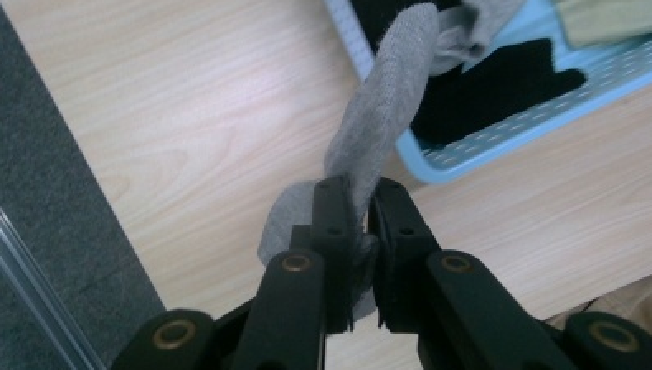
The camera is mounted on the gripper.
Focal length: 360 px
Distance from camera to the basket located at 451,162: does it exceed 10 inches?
nope
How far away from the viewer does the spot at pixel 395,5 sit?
10 inches
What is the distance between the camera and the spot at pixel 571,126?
11 inches
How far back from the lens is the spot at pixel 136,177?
11 inches
